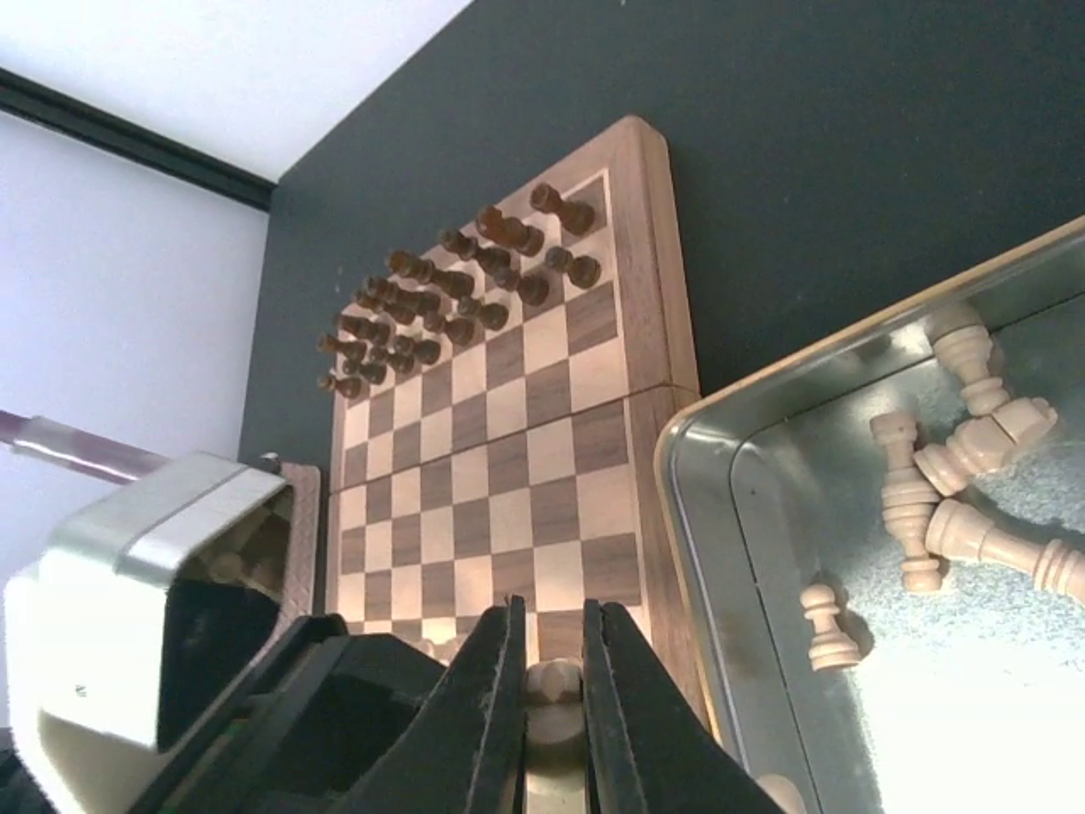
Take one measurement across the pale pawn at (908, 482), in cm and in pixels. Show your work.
Real size ≈ 5.7 cm
Edge pixels: (898, 413), (924, 592)
Apparent size = sqrt((924 - 898)^2 + (592 - 413)^2) = 181 px
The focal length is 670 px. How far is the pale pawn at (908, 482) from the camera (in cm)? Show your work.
Distance = focal length * real size / apparent size = 670 * 5.7 / 181 = 21.1 cm
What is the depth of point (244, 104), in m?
0.678
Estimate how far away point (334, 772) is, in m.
0.156
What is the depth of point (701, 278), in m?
0.305
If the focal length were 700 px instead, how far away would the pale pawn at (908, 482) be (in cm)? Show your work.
Distance = focal length * real size / apparent size = 700 * 5.7 / 181 = 22.0 cm
